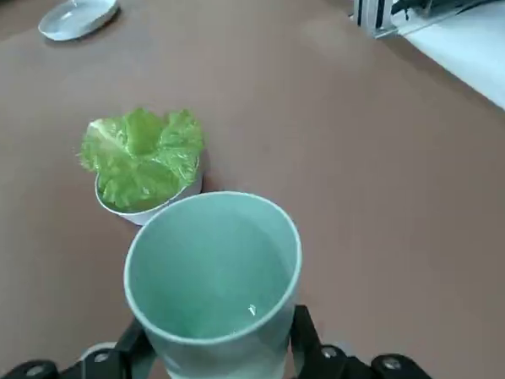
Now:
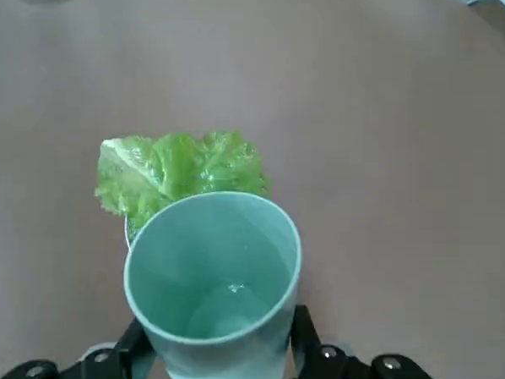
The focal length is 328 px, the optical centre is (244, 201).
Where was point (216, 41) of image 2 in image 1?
[192, 68]
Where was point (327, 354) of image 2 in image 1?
on the gripper
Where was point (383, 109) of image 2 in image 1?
[310, 107]
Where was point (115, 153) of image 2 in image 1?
[97, 130]
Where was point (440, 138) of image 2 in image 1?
[351, 124]
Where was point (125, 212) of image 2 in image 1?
[97, 169]
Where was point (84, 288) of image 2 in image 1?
[60, 238]
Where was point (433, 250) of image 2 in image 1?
[337, 200]
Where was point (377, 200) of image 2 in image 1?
[298, 168]
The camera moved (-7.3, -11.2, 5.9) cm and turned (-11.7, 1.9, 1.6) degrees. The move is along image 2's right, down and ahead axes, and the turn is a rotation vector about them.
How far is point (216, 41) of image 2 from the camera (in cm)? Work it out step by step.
In image 1: (192, 68)
Lens distortion: small
With the camera's turn undone = (192, 68) rotated by (11.7, -1.9, -1.6) degrees = (169, -18)
Disparity in y = -18 − 41 = -59 px
Pixels from centre = -18 − 201 = -219 px
Depth = (focal length × move down − pixels from centre × move ahead) / disparity = (328 × (-11.2) − (-219) × 5.9) / (-59) = (-3673.6 − (-1292.1)) / (-59) = -2381.5 / (-59) = 40.4 cm
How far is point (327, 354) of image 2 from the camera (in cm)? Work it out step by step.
In image 1: it moves with the camera, so can't triangulate
Depth by eye ≈ 10.1 cm
